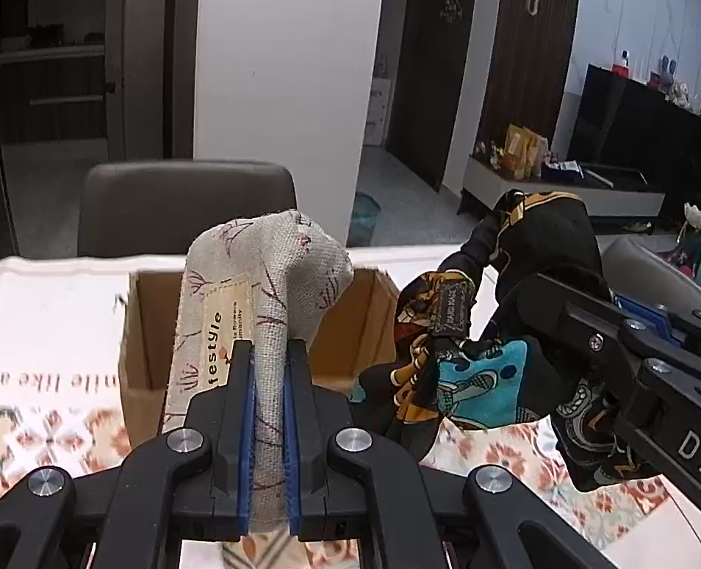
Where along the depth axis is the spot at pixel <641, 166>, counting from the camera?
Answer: approximately 3.05 meters
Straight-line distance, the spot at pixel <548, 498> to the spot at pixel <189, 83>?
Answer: approximately 1.37 meters
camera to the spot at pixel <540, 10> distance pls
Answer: approximately 2.22 meters
